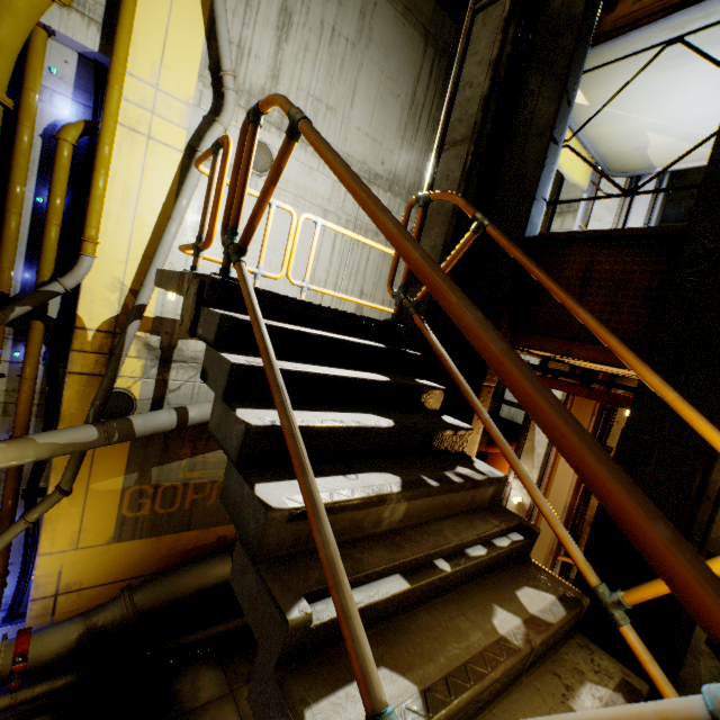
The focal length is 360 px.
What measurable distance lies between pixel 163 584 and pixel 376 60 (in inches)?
566

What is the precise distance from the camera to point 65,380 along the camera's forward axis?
7.30 meters

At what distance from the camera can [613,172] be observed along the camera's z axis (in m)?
5.91

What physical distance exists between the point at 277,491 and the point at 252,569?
33 cm

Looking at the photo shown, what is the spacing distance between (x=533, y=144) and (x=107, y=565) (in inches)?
455

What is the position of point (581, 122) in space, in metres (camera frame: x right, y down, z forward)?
(3.02, -3.25, 4.92)

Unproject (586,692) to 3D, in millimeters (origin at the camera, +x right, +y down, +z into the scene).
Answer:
(1179, 1729, 1872)

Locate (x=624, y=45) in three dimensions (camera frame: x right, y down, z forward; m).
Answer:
(2.71, -3.21, 3.68)

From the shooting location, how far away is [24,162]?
6.33 meters

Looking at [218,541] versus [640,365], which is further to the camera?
[218,541]

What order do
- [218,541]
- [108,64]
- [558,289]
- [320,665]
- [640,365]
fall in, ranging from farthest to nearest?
[218,541] > [108,64] > [558,289] > [640,365] > [320,665]

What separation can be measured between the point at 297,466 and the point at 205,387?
819 centimetres

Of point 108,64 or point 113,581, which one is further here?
point 113,581

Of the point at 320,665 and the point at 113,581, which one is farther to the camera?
the point at 113,581

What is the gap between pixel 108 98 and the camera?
255 inches

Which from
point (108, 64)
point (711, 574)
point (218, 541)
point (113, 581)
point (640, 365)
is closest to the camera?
point (711, 574)

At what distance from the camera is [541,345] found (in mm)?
3760

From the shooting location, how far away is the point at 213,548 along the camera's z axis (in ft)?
33.1

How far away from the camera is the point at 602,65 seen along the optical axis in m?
3.60

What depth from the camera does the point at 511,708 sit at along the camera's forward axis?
1.69 m

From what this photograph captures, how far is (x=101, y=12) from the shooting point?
21.2 feet

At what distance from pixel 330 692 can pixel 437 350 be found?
97.6 inches

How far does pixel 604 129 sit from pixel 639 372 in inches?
184
